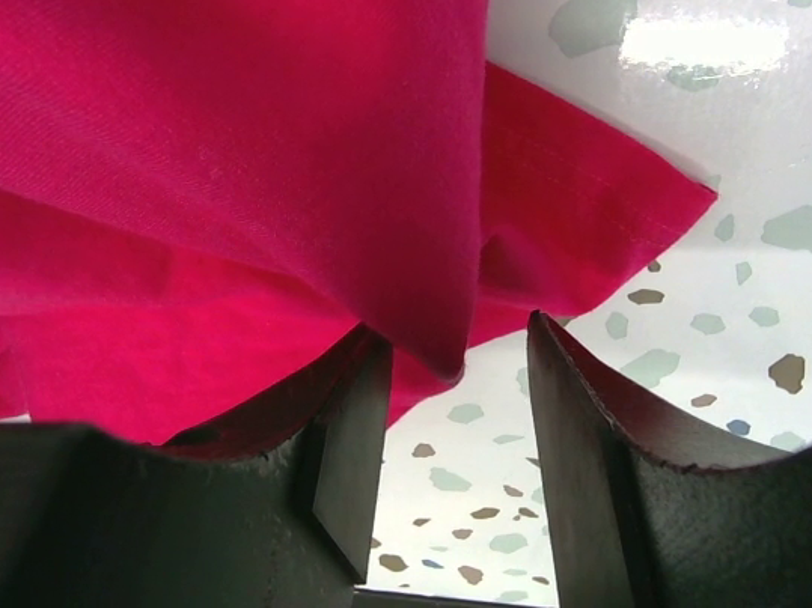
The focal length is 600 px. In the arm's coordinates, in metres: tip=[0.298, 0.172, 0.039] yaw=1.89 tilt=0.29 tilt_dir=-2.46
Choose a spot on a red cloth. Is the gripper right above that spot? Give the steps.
Red cloth: pixel (235, 148)
Going straight down, the gripper lands at: (458, 327)
Error right in the picture ≈ -0.036 m
Error up in the picture ≈ 0.057 m
Picture right, in the arm's axes = (cos(yaw), sin(yaw)) = (cos(1.89), sin(1.89)) = (-0.314, 0.949)
Picture up, in the arm's axes = (-sin(yaw), cos(yaw)) = (-0.949, -0.314)
Move = error right · picture right + error up · picture up = -0.036 · (-0.314, 0.949) + 0.057 · (-0.949, -0.314) = (-0.043, -0.052) m
Goal = tip + move = (0.298, 0.172) + (-0.043, -0.052) = (0.255, 0.120) m
Length of the move = √((-0.043)² + (-0.052)²) = 0.067 m
Lined up (within 0.02 m)? 0.067 ≥ 0.02, so no
